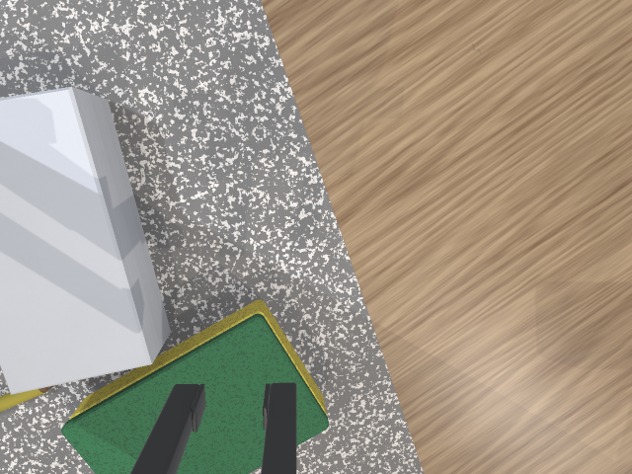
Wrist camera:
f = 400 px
Taking depth into account, what's the distance between the point at [470, 117] and the point at [299, 419] in millimeters?

177 millimetres

In terms of distance from the camera, by what margin does the sponge located at [230, 399] exceed the block located at [70, 246] in millimeters?

31 millimetres

How far into the scene is the point at [21, 77], counting from the camera in millimeters?

181 millimetres

Is the separation between the point at [470, 117] and the camera under 110 millimetres? Yes or no?

No

Give me the depth of the point at [600, 371]. Use millimeters.

247 millimetres

Give the depth of the point at [412, 233] relative to the camera. Use millimeters.

216 millimetres

From the point at [146, 194], how far is the point at [417, 48] in millimeters?

152 millimetres

How far off is the point at [417, 48] from whoever took this picture in millimeters?

198 millimetres

